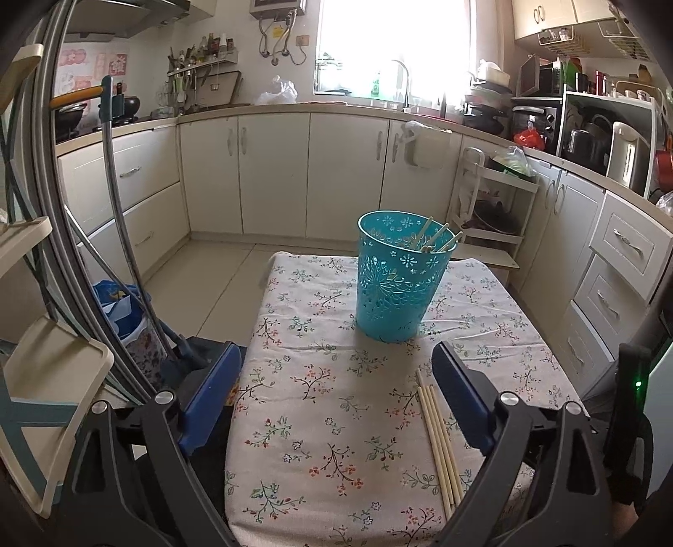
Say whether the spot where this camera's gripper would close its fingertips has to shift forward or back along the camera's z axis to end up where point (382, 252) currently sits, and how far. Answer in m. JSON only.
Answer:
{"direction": "forward", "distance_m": 0.160}

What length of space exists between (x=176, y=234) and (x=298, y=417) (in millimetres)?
1421

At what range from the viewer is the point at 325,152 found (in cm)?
115.9

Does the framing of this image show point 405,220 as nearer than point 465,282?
Yes

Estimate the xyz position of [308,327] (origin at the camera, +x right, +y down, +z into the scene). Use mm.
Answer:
(-39, 80, 383)

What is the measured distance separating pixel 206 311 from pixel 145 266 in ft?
1.486

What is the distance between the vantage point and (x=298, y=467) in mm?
205

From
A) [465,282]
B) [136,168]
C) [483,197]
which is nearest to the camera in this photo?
[465,282]

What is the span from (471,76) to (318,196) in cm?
136.0

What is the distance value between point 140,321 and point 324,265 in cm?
55.2

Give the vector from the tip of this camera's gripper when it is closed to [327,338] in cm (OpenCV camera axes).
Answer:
(-1.1, 5.9, 23.7)

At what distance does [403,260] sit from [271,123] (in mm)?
1142

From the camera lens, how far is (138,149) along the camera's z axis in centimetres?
82.4

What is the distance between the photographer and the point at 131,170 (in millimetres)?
816

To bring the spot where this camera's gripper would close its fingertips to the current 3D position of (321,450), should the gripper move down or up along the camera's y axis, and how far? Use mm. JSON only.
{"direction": "down", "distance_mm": 149}

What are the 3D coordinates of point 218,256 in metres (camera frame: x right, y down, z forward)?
(-0.655, -0.095, 1.350)

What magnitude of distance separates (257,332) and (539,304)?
1194 mm

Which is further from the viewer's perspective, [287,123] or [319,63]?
[319,63]

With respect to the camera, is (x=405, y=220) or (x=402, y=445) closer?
(x=402, y=445)

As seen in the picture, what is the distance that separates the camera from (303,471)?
20.2 centimetres

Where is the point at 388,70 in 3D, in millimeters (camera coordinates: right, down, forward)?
(358, -1369, 1323)

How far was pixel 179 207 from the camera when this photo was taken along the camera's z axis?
127.7 centimetres

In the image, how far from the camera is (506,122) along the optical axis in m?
1.230

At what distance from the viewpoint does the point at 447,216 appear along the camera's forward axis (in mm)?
1274

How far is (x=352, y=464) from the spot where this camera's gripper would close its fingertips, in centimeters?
18.1

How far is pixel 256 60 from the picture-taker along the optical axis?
4.168ft

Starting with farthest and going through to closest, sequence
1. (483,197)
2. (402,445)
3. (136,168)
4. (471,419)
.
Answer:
1. (483,197)
2. (136,168)
3. (402,445)
4. (471,419)
